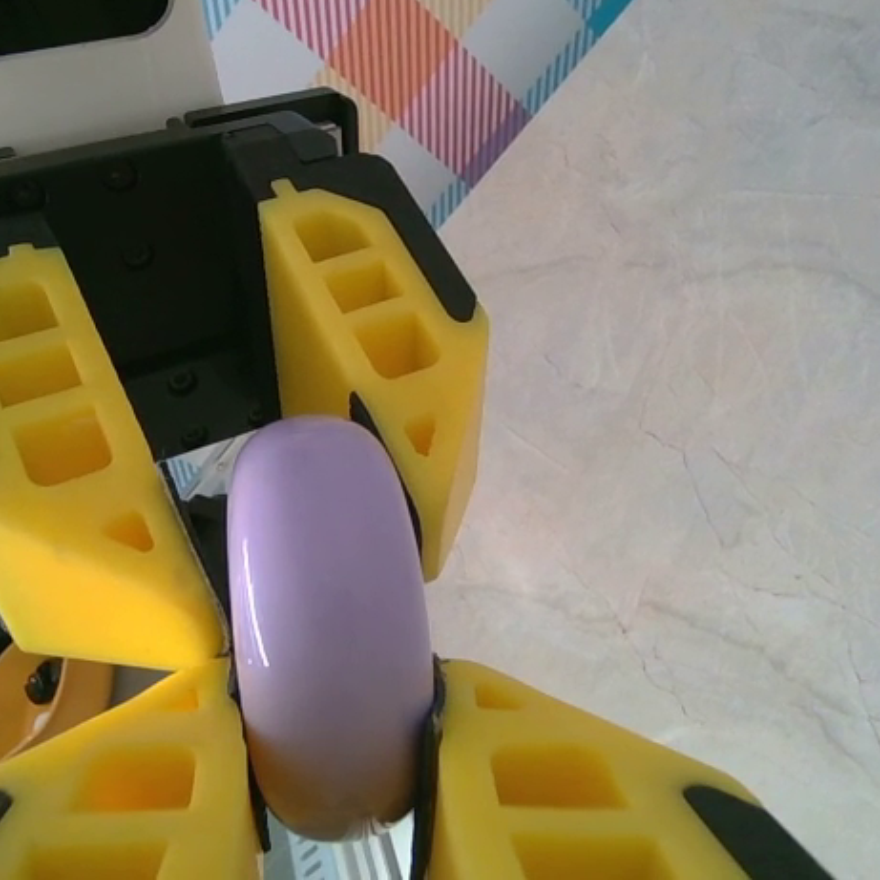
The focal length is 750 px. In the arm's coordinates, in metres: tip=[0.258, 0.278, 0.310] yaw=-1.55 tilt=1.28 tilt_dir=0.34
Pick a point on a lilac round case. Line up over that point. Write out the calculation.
Lilac round case: pixel (333, 655)
Going straight down, the gripper lands: right of the image
Error right in the image ≈ 0.018 m, ignoring height (the point only appears left of the landing spot because of the viewpoint)
Error up in the image ≈ -0.003 m
Image right, in the arm's axes = (cos(yaw), sin(yaw)) = (cos(-1.55), sin(-1.55)) = (0.021, -1.000)
Image up, in the arm's axes = (-sin(yaw), cos(yaw)) = (1.000, 0.021)
Move = error right × image right + error up × image up = 0.018 × (0.021, -1.000) + (-0.003) × (1.000, 0.021) = (-0.003, -0.018) m
New position = tip + move = (0.258, 0.278) + (-0.003, -0.018) = (0.255, 0.260) m
Length of the move = √((-0.003)² + (-0.018)²) = 0.018 m
Lined up already (within 0.02 m)? 0.018 < 0.02, so yes
